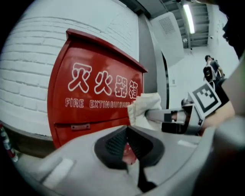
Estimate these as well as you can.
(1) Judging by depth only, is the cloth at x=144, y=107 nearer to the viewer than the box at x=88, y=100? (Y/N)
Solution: N
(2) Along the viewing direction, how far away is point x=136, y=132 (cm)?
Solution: 8.2 cm
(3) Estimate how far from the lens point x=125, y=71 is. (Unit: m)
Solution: 0.199 m
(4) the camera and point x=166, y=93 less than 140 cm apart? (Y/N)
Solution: Y
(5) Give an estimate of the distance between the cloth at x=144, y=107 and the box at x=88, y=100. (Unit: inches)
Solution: 5.7 in
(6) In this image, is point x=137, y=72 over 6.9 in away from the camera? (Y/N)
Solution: Y
